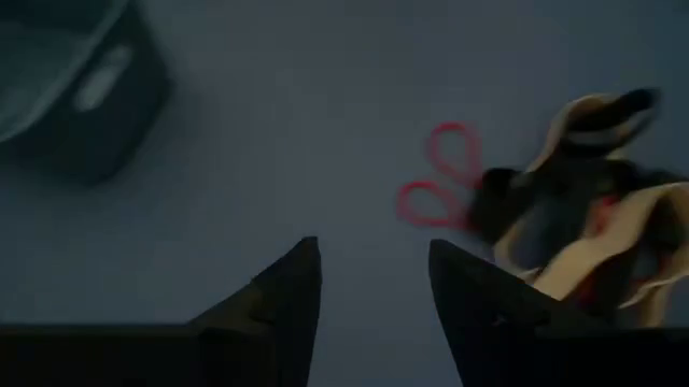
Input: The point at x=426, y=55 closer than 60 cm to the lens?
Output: yes
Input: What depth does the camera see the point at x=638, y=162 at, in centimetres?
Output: roughly 24.3 cm
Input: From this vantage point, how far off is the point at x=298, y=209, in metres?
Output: roughly 0.235 m
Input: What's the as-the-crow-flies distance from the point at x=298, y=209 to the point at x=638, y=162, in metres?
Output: roughly 0.240 m
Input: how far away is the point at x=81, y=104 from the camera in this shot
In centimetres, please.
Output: roughly 19.1 cm
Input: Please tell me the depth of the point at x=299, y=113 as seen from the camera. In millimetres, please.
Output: roughly 261 mm
